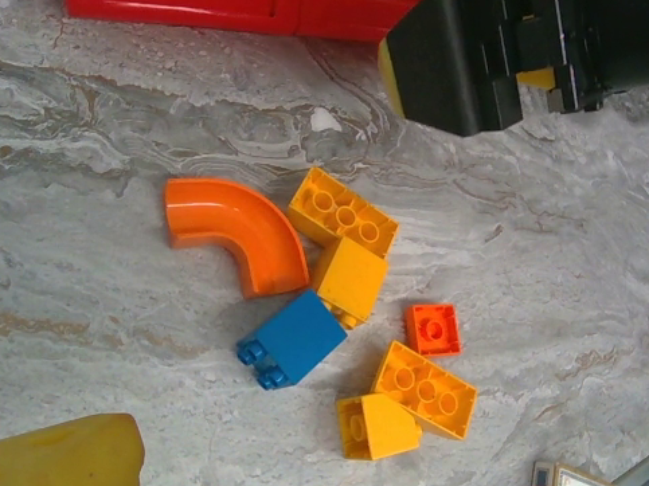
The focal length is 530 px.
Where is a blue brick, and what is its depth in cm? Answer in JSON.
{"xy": [285, 349], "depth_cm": 25.2}
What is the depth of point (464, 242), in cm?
37.6
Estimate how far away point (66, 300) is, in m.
0.238
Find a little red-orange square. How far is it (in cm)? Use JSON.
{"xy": [431, 324], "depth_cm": 32.7}
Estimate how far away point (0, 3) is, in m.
0.262
